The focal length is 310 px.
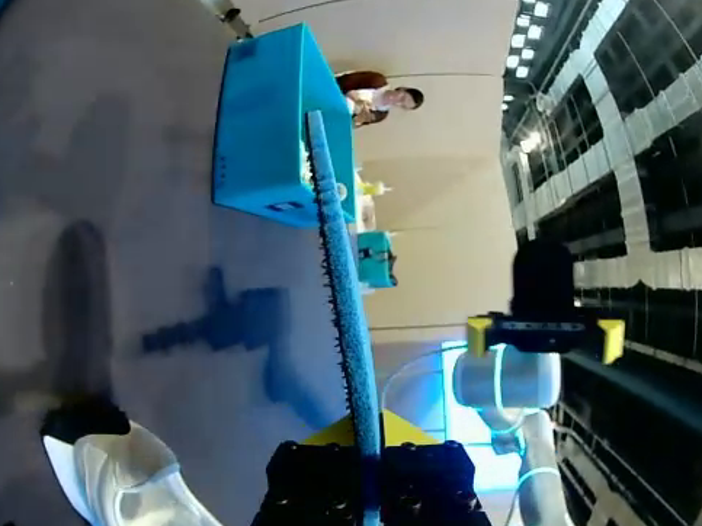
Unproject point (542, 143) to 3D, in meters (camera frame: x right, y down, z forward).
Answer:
(4.084, -2.750, 5.400)

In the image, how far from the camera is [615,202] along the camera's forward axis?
353.0cm

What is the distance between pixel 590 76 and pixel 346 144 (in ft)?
18.423

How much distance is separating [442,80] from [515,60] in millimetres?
4458

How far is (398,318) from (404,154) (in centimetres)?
150.7

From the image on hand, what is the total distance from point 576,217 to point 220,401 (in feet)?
20.875

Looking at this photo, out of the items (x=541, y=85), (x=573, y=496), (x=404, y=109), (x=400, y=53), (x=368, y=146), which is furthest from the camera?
(x=541, y=85)

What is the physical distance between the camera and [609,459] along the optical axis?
2950mm

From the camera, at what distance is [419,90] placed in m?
1.981

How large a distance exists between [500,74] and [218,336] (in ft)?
8.386

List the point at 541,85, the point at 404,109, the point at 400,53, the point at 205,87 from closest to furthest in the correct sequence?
the point at 205,87, the point at 400,53, the point at 404,109, the point at 541,85

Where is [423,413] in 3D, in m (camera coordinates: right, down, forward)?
(0.517, 1.079, 1.983)

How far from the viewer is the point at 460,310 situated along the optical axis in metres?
2.243

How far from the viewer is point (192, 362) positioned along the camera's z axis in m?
0.334

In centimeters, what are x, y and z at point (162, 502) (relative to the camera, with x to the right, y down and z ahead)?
(-17.2, 19.9, 16.8)

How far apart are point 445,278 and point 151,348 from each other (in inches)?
89.52

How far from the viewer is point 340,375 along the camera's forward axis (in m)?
1.020

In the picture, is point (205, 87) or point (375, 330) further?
point (375, 330)

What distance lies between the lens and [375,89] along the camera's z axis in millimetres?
1972

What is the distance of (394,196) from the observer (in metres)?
2.621

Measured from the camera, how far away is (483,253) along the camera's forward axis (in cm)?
230.8

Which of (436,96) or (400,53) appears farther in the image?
(436,96)

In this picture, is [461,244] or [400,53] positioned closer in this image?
[400,53]
